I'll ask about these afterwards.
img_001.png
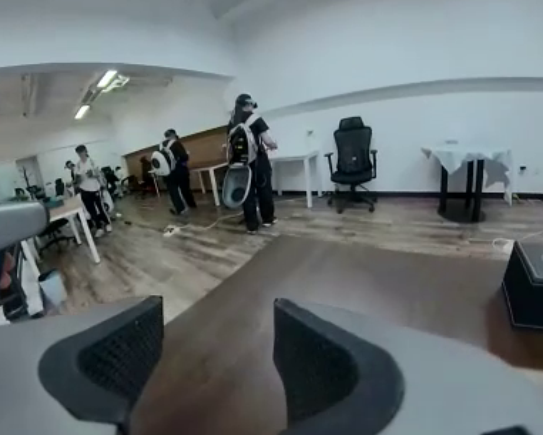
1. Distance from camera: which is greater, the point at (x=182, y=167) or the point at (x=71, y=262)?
The point at (x=182, y=167)
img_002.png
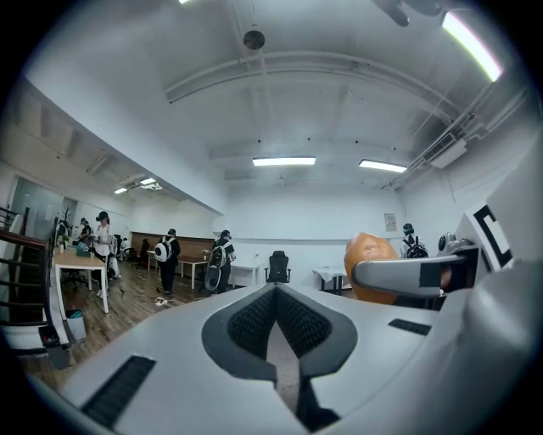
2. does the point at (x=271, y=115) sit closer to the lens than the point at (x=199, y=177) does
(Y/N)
Y
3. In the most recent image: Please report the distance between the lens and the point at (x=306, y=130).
2.37 m
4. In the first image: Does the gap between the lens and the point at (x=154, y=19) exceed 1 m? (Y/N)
Y
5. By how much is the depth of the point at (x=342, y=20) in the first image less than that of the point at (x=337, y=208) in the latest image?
1.31 m
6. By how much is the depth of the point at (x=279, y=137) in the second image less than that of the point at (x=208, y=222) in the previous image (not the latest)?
0.60 m
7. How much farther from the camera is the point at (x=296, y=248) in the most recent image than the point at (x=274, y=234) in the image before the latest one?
1.04 m
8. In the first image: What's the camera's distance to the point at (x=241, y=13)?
2.70 m
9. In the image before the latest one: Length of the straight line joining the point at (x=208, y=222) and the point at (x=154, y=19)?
2.98 m
